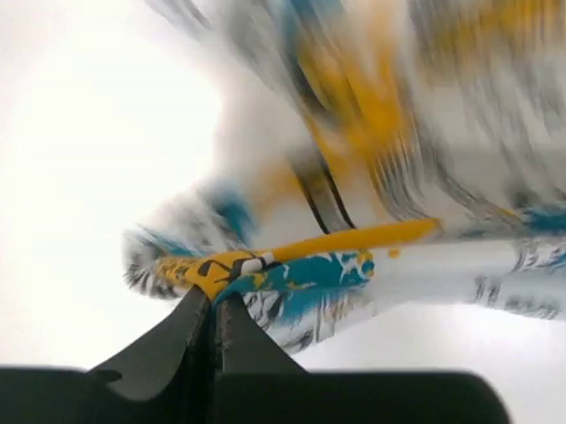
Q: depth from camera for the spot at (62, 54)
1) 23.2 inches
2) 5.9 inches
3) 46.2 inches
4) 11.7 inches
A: 4
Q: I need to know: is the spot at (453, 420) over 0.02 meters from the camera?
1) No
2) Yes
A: 2
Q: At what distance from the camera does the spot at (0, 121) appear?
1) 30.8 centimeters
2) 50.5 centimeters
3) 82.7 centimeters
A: 1
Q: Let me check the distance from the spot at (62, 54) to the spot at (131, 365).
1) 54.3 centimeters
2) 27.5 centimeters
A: 2
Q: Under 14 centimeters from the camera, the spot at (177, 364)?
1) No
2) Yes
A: 2
